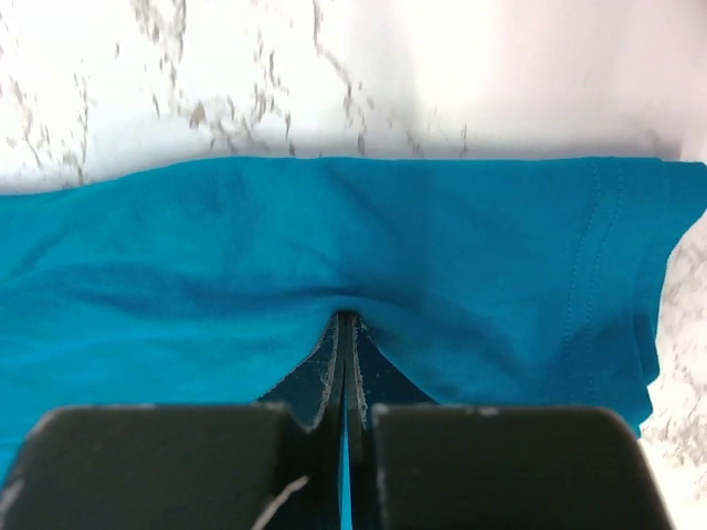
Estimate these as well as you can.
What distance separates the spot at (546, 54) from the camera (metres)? 0.125
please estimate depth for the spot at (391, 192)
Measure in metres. 0.133
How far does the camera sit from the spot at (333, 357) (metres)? 0.104
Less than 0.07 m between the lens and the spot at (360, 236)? no
